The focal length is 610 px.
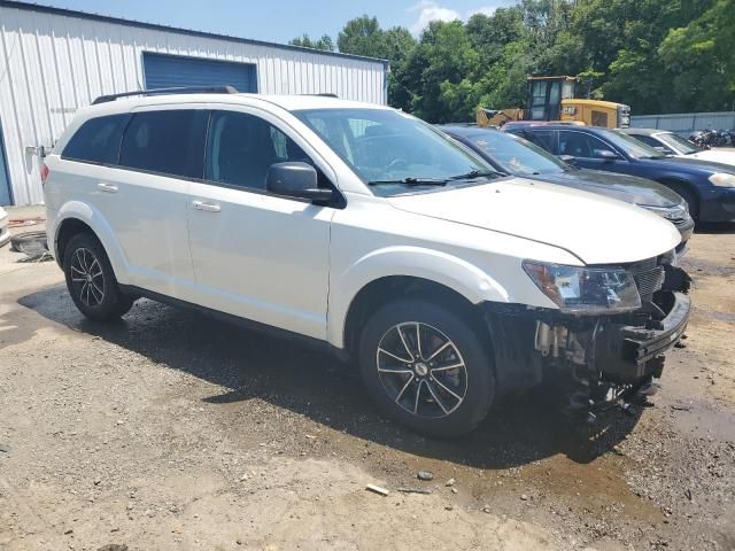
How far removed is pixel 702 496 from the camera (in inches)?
119

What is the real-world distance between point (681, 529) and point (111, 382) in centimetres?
363

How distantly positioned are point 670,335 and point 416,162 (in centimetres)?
190

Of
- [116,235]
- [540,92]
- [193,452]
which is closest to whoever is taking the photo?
[193,452]

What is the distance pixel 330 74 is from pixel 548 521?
18747 millimetres

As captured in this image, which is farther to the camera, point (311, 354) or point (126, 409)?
point (311, 354)

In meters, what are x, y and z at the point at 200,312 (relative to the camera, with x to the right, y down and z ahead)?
(-1.26, 0.28, 4.59)

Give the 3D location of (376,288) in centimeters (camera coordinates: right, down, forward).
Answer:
(5, 8, 357)

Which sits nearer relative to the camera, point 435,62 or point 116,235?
point 116,235

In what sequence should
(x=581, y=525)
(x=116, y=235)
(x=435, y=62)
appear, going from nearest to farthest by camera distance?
(x=581, y=525) < (x=116, y=235) < (x=435, y=62)

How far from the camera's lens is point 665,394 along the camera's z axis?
4.20 meters

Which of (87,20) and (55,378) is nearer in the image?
(55,378)

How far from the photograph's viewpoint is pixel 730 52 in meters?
39.5

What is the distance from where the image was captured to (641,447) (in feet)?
11.4

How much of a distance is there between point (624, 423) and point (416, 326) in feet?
4.85

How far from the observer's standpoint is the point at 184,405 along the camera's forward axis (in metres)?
3.98

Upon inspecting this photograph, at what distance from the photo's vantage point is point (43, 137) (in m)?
13.1

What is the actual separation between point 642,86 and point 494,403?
47.1 m

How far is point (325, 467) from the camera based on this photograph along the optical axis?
328 cm

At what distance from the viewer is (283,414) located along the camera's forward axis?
12.6 feet

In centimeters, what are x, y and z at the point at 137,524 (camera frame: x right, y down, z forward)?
(-106, 115, 282)

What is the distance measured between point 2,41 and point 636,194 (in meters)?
12.0

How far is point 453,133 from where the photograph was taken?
7973 millimetres
